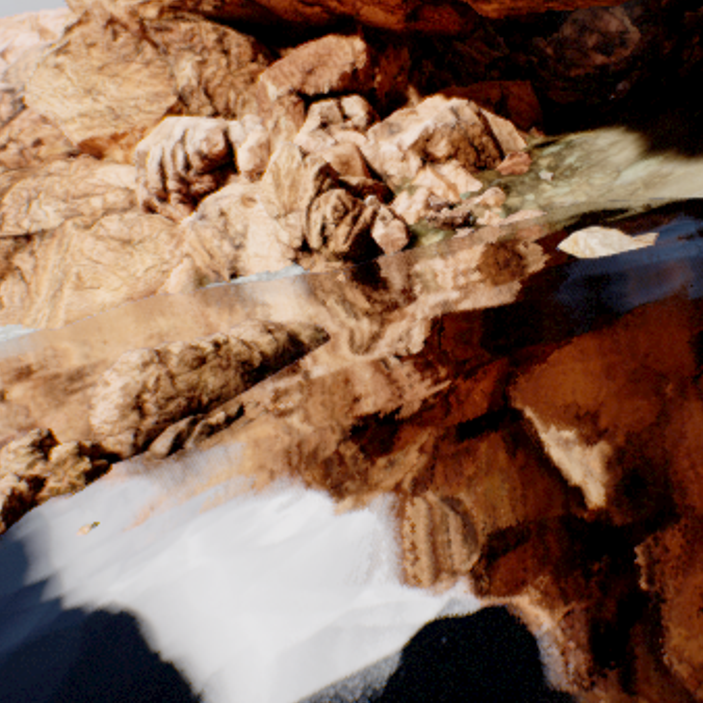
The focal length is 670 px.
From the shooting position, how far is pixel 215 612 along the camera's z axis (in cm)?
1300

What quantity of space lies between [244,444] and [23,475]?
677 centimetres

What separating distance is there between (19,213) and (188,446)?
5249 centimetres

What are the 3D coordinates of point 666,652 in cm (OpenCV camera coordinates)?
(401, 373, 860)

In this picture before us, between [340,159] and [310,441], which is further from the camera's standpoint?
[340,159]

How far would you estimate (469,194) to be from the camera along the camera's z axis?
44.8 metres

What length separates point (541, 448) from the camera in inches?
556

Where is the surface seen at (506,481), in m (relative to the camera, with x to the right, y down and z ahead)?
(3.14, 2.50, 13.45)

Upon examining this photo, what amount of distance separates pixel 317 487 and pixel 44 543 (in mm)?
7151

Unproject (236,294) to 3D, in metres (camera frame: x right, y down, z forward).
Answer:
(-7.35, -4.06, 45.48)

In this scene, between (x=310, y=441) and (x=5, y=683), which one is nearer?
(x=5, y=683)

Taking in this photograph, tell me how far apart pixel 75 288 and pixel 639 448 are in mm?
53174

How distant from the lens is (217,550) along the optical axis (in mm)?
14948

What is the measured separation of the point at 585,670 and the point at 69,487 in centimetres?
1626

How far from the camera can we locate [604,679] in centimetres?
863

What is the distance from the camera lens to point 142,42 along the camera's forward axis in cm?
6054

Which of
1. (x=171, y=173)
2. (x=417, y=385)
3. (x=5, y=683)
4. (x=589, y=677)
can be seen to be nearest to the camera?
(x=589, y=677)

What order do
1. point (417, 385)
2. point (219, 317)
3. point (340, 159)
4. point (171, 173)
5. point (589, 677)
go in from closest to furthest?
point (589, 677), point (417, 385), point (219, 317), point (340, 159), point (171, 173)

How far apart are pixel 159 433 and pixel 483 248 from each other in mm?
19649

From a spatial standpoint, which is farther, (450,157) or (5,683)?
(450,157)

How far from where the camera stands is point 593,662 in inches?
351

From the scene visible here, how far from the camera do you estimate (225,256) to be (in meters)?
50.7

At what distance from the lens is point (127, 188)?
6514 centimetres
